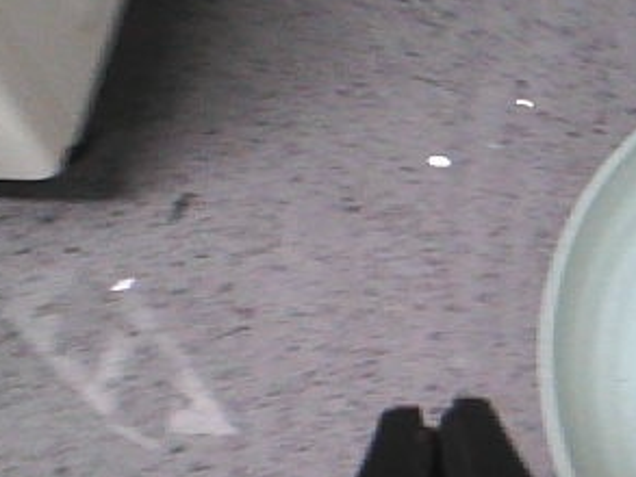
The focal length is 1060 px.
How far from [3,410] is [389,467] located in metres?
0.24

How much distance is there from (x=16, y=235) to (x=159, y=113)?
0.06 meters

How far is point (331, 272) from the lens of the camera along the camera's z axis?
32.3 cm

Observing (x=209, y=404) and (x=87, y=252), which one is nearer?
(x=209, y=404)

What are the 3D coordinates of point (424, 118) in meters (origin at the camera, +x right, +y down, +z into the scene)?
(0.035, -0.039, 0.344)

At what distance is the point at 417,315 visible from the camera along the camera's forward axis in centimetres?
31.0

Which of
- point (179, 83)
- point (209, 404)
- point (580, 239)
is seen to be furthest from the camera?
point (179, 83)

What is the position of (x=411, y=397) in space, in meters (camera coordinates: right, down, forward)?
(0.026, 0.045, 0.298)

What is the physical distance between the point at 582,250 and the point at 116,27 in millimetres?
191

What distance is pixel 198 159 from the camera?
1.151ft

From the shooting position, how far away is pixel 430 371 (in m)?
0.30

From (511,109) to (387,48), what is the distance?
50mm

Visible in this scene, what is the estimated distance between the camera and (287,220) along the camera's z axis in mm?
334

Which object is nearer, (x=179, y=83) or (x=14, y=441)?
(x=14, y=441)

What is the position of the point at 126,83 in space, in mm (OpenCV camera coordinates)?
(-65, -53, 372)

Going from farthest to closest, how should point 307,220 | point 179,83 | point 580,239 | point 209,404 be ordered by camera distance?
point 179,83 > point 307,220 > point 209,404 > point 580,239

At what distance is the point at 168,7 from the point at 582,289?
0.19 m

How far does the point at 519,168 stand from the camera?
1.076 feet

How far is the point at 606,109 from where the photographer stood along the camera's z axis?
0.33 metres

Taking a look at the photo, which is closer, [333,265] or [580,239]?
[580,239]

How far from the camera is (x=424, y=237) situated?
32.2cm

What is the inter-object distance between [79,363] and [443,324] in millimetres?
107

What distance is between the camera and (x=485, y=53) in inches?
13.86
